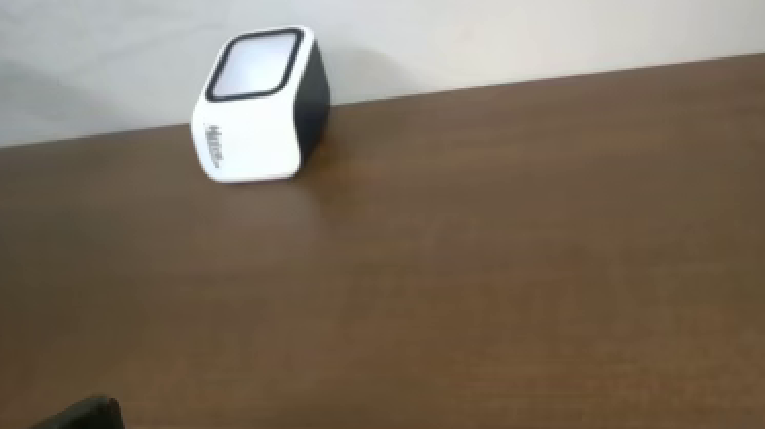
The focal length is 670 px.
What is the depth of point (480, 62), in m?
0.616
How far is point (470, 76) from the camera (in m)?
0.625
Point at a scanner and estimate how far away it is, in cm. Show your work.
Pixel: (255, 107)
Edges: (195, 103), (329, 103)
Size in the image = 329 − 195 = 134 px
Real size ≈ 11.2 cm
Depth = focal length × real size ÷ size in the image = 670 × 11.2 ÷ 134 = 56.0 cm
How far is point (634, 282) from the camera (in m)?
0.360
